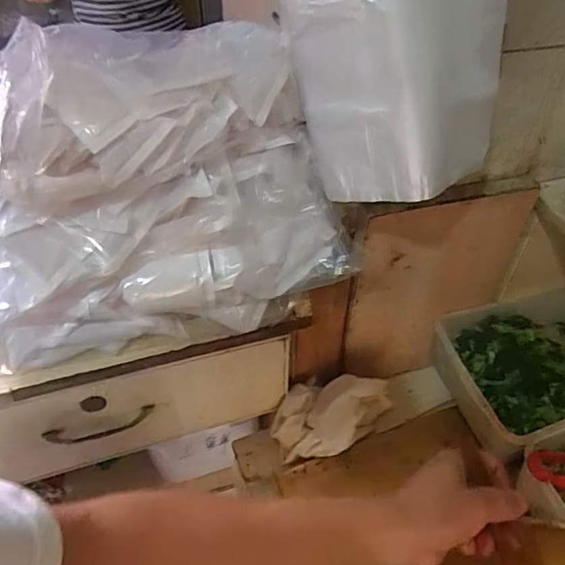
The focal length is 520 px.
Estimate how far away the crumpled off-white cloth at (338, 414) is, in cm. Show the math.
Endpoints: (269, 430), (391, 403)
Real size ≈ 16.8 cm
Apparent size = √((391 - 269)² + (430 - 403)²) = 125 px
Distance from the camera = focal length · real size / apparent size = 520 · 16.8 / 125 = 69.9 cm
